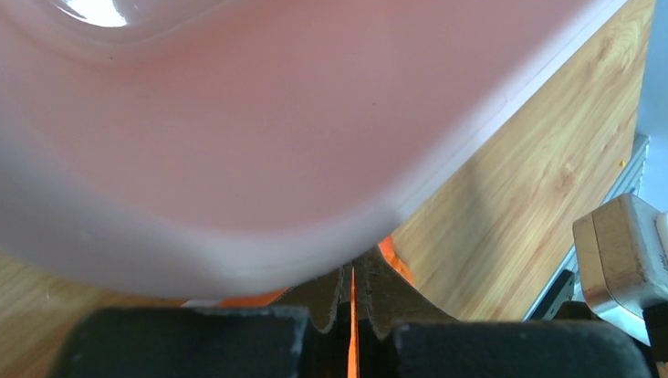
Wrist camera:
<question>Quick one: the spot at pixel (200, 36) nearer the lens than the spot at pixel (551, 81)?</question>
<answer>yes</answer>
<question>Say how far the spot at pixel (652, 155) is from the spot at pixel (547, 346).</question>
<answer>about 60.0 cm</answer>
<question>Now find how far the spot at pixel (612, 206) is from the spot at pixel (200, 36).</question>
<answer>about 14.6 cm</answer>
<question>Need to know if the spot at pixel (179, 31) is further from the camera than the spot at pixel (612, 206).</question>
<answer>no</answer>
